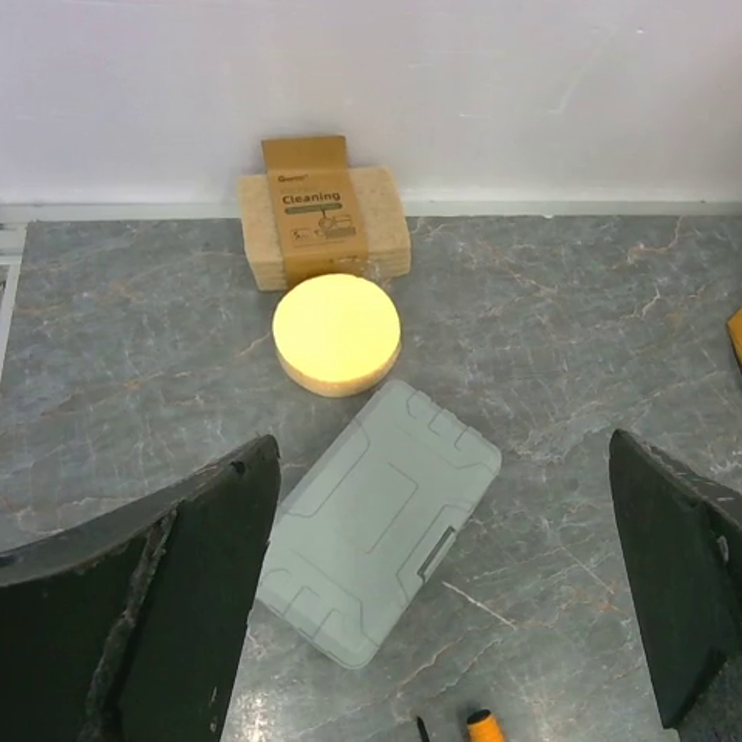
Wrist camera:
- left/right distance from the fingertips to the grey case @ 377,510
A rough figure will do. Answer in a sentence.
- Compared with the fingertips, the grey case @ 377,510 sits off to the side by 5 centimeters to the left.
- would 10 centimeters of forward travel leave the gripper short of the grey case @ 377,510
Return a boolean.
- true
